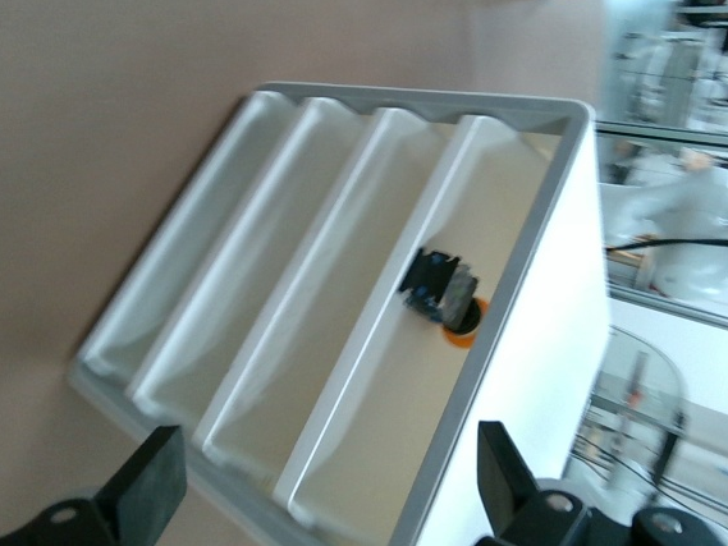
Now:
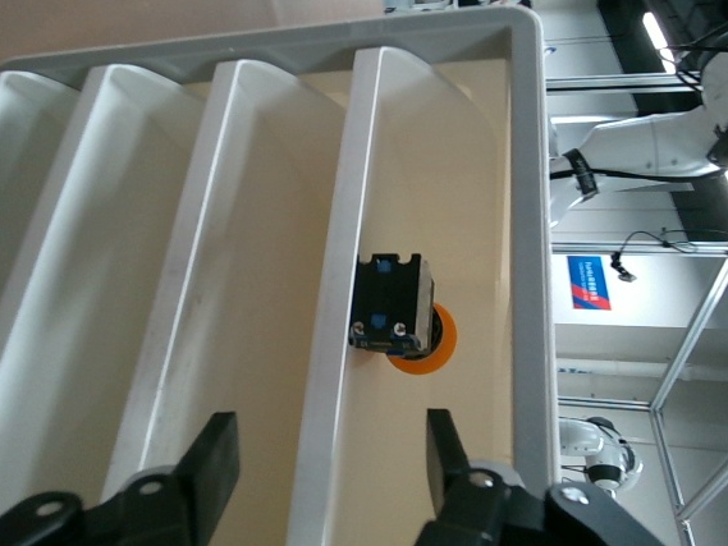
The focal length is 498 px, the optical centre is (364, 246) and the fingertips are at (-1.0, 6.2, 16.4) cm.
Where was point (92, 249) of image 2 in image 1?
[279, 206]
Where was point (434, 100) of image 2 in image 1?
[516, 155]
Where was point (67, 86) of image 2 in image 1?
[293, 103]
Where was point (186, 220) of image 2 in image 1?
[328, 204]
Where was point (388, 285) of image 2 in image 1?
[434, 272]
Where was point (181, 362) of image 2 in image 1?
[304, 285]
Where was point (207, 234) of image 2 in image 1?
[340, 214]
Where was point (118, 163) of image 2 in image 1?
[308, 155]
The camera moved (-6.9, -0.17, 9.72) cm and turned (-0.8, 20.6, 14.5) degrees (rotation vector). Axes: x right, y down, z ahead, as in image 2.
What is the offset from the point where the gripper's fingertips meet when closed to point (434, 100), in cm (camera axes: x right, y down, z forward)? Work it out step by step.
Match in image 1: (516, 155)
Lens distortion: small
With the camera's turn undone = (516, 155) rotated by (0.8, -20.6, -14.5) degrees = (307, 139)
Shift in x = 307 − 434 = -127 px
Pixels from centre = 307 − 364 = -57 px
Depth = (focal length × move right − pixels from centre × move ahead) / shift = (498 × (-6.9) − (-57) × 9.72) / (-127) = (-3436.2 − (-554.04)) / (-127) = -2882.16 / (-127) = 22.7 cm
Right of the camera = (x − centre x) × depth / focal length = (434 − 364) × 22.7 / 498 = 3.2 cm
Down from the camera = (y − centre y) × depth / focal length = (100 − 246) × 22.7 / 498 = -6.7 cm
From the fingertips = (right, down, depth) − fingertips = (3.2, -6.7, 22.7) − (-1.0, 6.2, 16.4) = (4.2, -12.9, 6.3) cm
Would closing now pinch that exact spot? no
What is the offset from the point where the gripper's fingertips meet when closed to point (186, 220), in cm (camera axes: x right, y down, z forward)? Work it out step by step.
Match in image 1: (328, 204)
Lens distortion: small
With the camera's turn undone = (328, 204) rotated by (0.8, -20.6, -14.5) degrees = (125, 228)
Shift in x = 125 − 186 = -61 px
Pixels from centre = 125 − 364 = -239 px
Depth = (focal length × move right − pixels from centre × move ahead) / shift = (498 × (-6.9) − (-239) × 9.72) / (-61) = (-3436.2 − (-2323.08)) / (-61) = -1113.12 / (-61) = 18.2 cm
Right of the camera = (x − centre x) × depth / focal length = (186 − 364) × 18.2 / 498 = -6.5 cm
Down from the camera = (y − centre y) × depth / focal length = (220 − 246) × 18.2 / 498 = -1.0 cm
From the fingertips = (right, down, depth) − fingertips = (-6.5, -1.0, 18.2) − (-1.0, 6.2, 16.4) = (-5.5, -7.2, 1.8) cm
Would closing now pinch that exact spot? no
